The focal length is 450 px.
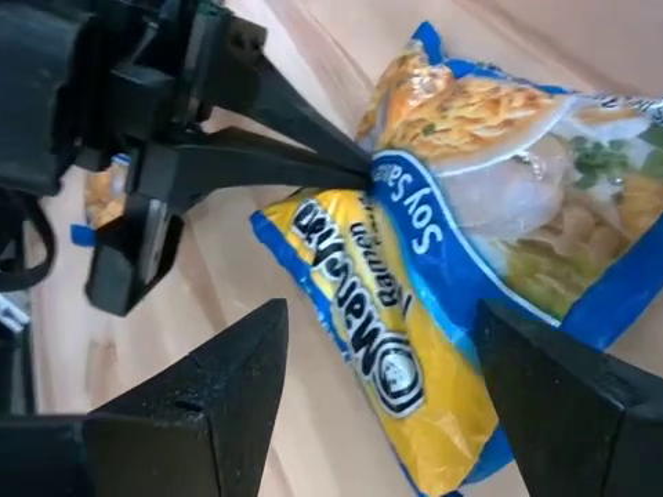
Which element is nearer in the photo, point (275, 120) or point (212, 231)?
point (275, 120)

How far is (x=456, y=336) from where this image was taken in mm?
123

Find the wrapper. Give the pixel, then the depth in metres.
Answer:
(504, 180), 0.121 metres

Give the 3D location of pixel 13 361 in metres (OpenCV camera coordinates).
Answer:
(-0.242, 0.086, 0.355)

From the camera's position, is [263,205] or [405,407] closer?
[405,407]

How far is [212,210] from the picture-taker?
0.847ft

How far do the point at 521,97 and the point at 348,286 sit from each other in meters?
0.079

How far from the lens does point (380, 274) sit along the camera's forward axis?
0.483 feet

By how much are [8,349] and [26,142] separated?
31.4 centimetres

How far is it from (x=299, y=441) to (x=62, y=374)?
0.678 ft

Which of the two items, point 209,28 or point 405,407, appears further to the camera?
point 209,28

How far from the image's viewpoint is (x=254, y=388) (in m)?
0.079

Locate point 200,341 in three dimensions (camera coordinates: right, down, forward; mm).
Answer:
(-66, 47, 234)

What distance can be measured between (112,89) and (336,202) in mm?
85

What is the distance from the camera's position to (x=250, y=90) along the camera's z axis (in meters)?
0.167

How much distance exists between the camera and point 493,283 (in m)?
0.119

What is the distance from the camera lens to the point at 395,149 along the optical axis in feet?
0.504

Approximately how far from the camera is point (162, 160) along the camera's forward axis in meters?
0.167
